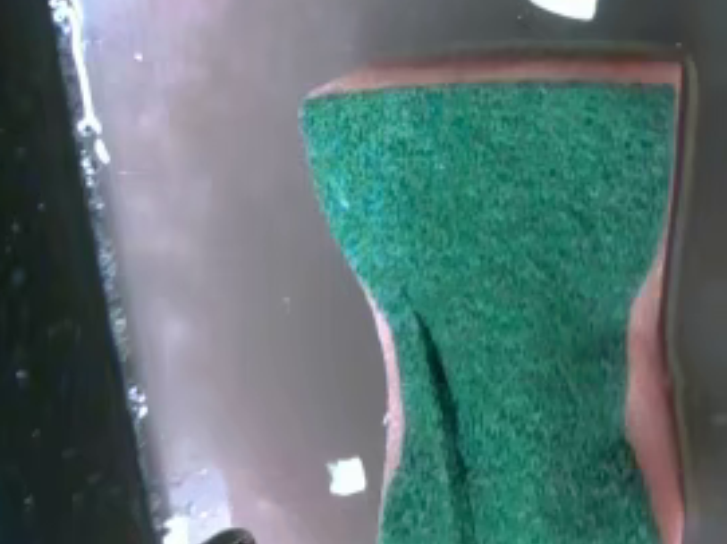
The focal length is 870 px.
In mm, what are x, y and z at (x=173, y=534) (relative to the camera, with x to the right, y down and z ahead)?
(-40, 57, 202)

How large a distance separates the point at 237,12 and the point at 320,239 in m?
0.04

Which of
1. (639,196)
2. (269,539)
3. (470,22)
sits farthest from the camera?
(269,539)

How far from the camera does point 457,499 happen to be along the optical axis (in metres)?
0.14

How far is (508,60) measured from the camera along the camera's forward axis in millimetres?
139

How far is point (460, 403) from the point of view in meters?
0.13

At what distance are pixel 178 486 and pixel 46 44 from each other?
0.304 ft

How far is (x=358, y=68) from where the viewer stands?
15.3 cm

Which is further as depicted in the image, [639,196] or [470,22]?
[470,22]

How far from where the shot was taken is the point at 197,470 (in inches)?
7.66

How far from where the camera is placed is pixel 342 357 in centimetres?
17.4

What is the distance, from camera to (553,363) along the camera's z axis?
0.413ft

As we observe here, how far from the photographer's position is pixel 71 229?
6.84 inches

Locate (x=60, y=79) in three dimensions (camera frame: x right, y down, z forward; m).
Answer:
(-0.052, -0.034, 0.168)

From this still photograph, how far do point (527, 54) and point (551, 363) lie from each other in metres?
0.05

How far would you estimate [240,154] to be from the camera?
0.17 metres

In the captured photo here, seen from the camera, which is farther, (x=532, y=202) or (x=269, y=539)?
(x=269, y=539)

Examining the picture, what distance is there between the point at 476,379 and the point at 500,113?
0.04m

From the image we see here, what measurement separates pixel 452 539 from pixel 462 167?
5.9cm

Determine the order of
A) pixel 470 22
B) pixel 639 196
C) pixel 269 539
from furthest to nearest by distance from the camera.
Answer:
pixel 269 539 → pixel 470 22 → pixel 639 196

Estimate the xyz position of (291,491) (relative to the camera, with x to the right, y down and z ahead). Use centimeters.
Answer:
(-1.4, 4.6, 19.0)

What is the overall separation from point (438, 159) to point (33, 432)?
0.09 m
